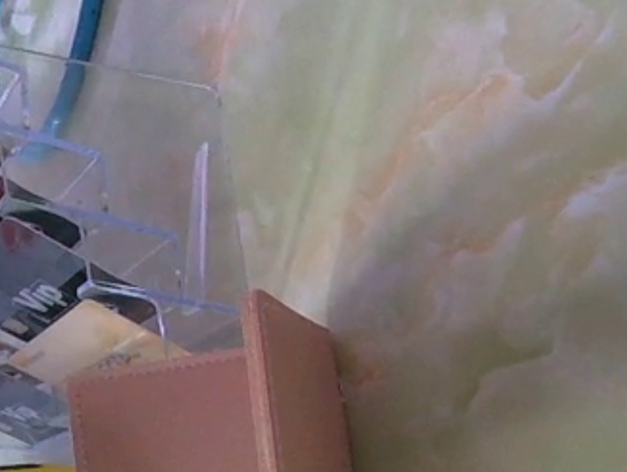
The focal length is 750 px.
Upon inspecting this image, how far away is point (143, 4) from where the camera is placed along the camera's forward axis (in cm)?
31.5

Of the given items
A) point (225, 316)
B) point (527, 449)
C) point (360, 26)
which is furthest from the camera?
point (225, 316)

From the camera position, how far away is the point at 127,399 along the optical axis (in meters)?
0.19

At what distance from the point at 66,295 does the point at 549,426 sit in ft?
0.53

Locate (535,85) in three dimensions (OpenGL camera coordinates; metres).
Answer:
(0.047, 0.032, -0.161)

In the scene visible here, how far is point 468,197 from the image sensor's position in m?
0.17

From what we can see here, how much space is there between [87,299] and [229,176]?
0.07m

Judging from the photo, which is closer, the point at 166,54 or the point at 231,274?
the point at 231,274

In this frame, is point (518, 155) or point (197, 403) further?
point (197, 403)

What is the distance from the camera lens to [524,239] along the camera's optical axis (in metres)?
0.16

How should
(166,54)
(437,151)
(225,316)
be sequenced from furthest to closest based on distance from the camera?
(166,54) → (225,316) → (437,151)

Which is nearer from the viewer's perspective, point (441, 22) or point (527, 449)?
point (527, 449)

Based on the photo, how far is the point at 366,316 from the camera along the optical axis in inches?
7.79

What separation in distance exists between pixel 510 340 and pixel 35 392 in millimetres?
213

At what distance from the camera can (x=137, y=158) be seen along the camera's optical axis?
0.863ft

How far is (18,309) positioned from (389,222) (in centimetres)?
14.7

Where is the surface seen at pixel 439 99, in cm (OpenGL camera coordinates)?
(3.0, 3.3, -18.3)

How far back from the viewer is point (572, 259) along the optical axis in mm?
151

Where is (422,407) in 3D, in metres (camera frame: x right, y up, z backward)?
(0.026, -0.042, -0.180)

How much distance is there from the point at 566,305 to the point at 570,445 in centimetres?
2.8

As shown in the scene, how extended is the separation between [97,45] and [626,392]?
29.1 cm

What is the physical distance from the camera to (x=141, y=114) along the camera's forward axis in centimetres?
28.6

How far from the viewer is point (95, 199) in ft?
0.75
